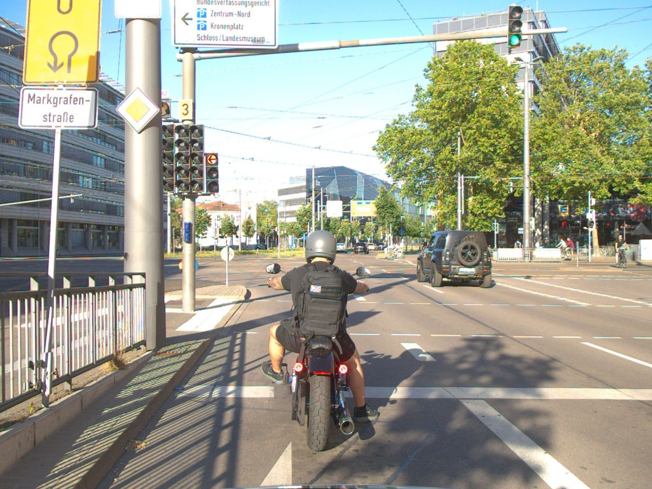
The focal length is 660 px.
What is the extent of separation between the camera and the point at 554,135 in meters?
62.4

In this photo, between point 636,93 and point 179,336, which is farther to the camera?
point 636,93

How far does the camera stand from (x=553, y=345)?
1030 cm

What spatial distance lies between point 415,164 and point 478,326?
5136 centimetres

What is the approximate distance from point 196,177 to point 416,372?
7378mm

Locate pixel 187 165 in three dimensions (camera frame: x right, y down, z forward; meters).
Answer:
(-2.88, -1.56, 13.57)

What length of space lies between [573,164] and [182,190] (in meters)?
53.7

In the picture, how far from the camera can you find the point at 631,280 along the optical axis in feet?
90.1

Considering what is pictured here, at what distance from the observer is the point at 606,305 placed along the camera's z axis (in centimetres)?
1716

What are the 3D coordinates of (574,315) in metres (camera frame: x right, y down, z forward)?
(5.50, 1.49, 14.74)

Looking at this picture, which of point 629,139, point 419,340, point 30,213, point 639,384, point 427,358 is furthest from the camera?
point 30,213

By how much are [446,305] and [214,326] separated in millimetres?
7034

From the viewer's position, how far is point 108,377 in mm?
6249

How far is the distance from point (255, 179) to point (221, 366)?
36.5m

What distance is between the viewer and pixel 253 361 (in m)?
8.46

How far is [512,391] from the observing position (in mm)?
6937

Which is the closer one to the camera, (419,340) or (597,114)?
(419,340)

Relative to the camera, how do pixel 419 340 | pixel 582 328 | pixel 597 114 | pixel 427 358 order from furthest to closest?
pixel 597 114 → pixel 582 328 → pixel 419 340 → pixel 427 358

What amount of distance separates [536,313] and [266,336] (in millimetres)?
7065

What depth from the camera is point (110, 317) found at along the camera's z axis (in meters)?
6.69

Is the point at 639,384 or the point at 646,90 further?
the point at 646,90

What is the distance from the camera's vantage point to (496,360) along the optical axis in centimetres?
881

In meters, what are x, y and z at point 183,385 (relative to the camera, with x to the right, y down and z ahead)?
(-1.52, 1.44, 7.00)
